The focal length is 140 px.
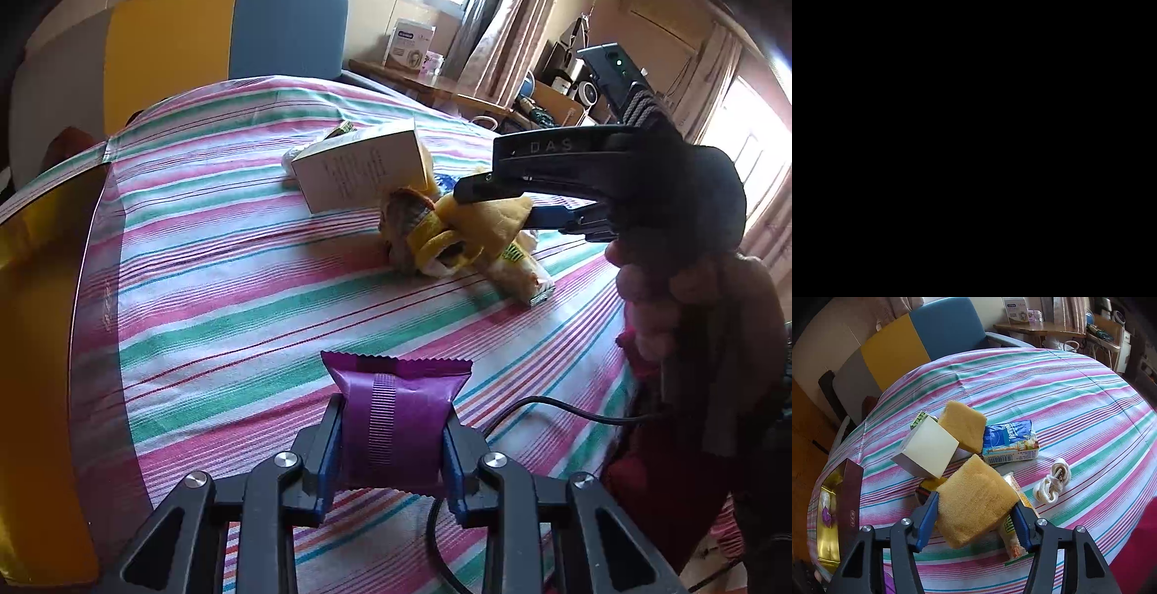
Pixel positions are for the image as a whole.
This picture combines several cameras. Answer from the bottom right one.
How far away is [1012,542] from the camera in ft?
0.375

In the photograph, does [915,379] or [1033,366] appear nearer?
[1033,366]

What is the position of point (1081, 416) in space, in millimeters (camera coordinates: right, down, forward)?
(197, -74, 191)

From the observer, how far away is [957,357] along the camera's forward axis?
33.1 cm

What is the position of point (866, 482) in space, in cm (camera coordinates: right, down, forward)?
(-23.9, 5.6, 24.6)

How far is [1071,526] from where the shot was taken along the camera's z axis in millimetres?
121

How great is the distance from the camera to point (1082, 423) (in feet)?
0.605

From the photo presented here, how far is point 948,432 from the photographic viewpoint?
17.2cm

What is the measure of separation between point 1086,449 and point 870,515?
15.41 inches

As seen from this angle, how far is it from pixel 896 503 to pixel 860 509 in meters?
0.120

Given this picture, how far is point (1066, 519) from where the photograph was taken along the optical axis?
0.417ft

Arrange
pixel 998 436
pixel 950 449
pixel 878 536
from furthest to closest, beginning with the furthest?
pixel 998 436 > pixel 950 449 > pixel 878 536

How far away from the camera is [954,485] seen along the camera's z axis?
116 millimetres

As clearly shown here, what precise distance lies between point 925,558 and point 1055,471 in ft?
0.640

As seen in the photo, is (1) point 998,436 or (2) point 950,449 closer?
(2) point 950,449

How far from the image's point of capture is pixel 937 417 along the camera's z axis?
0.280m

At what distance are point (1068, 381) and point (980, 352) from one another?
26.4cm
